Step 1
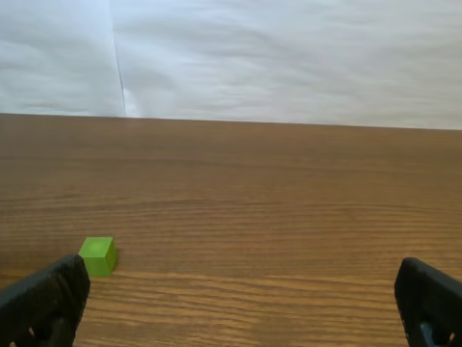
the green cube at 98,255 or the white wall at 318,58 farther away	The white wall.
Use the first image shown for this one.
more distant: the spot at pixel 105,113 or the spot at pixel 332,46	The spot at pixel 105,113.
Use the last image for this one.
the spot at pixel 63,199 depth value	16.2 inches.
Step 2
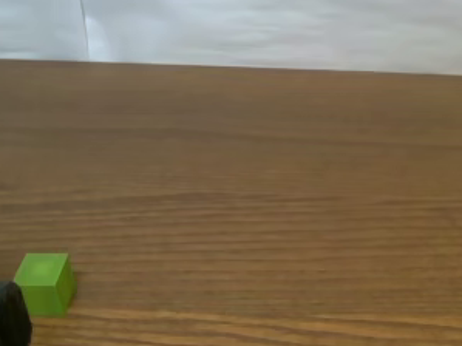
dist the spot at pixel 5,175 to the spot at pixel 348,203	11.4 inches.
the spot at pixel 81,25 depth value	24.5 inches.
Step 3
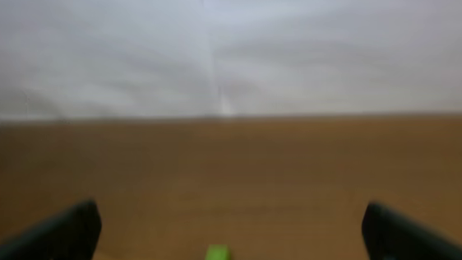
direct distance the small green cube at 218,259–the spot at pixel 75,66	25.0 inches.
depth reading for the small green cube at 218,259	13.4 inches.
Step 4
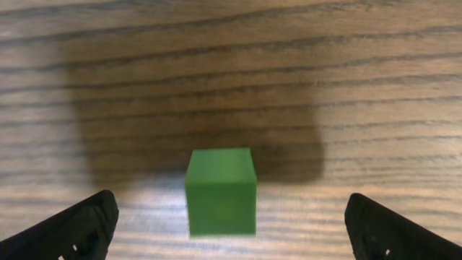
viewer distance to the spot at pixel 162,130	4.3 inches.
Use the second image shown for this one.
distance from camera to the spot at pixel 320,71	24.3 inches.
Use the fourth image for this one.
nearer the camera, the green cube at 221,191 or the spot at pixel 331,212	The green cube at 221,191.
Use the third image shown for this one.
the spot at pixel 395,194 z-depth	15.8 inches.
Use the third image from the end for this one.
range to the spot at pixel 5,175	17.5 inches.
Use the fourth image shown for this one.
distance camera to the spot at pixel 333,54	3.9 inches.
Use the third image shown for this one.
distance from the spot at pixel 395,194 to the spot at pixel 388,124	7.2 inches.
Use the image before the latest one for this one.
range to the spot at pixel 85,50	26.4 inches.
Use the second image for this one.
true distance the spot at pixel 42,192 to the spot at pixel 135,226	3.6 inches.
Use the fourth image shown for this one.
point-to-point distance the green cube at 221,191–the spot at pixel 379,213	2.2 inches.
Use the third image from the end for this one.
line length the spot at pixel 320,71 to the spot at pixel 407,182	9.4 inches.
